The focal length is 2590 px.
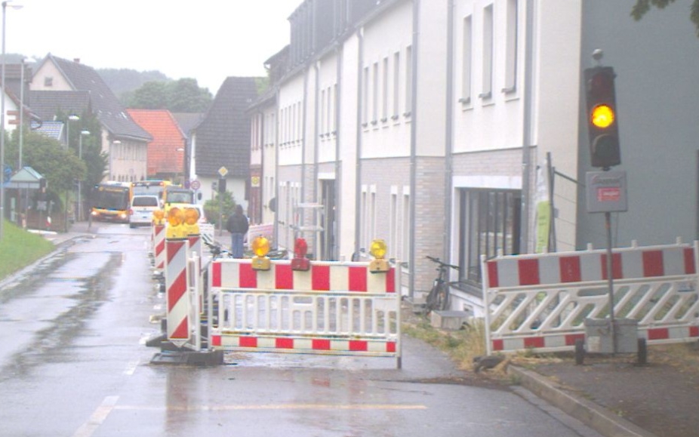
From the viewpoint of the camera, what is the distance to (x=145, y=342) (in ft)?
87.3

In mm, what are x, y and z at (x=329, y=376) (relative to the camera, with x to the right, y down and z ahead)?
(-201, 1604, 26337)

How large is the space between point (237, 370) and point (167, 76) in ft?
10.2

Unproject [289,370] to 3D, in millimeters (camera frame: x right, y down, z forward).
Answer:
(-573, 1444, 24741)

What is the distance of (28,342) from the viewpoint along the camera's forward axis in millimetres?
26610

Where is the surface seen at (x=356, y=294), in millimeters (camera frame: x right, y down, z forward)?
(71, 766, 26202)

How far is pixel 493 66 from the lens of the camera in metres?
41.2

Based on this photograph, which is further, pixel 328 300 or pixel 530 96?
pixel 530 96

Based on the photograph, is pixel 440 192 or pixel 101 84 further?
pixel 440 192

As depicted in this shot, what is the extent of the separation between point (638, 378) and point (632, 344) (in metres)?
1.98

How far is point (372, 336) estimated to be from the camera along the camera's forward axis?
2624 cm

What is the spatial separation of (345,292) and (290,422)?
1.45 meters

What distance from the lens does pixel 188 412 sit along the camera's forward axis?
88.0ft

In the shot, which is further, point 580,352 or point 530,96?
point 530,96

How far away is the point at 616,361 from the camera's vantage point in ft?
78.6

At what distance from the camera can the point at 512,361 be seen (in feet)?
81.2

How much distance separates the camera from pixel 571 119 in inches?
1306

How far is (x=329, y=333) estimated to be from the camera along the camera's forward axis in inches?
1037

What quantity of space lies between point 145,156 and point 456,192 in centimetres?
2126

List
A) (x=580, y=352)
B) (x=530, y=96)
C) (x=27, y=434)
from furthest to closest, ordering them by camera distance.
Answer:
1. (x=530, y=96)
2. (x=27, y=434)
3. (x=580, y=352)

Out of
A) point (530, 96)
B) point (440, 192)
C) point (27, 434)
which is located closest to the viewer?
point (27, 434)

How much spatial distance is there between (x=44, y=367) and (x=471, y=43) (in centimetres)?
2236

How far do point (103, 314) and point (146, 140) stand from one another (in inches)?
73.0
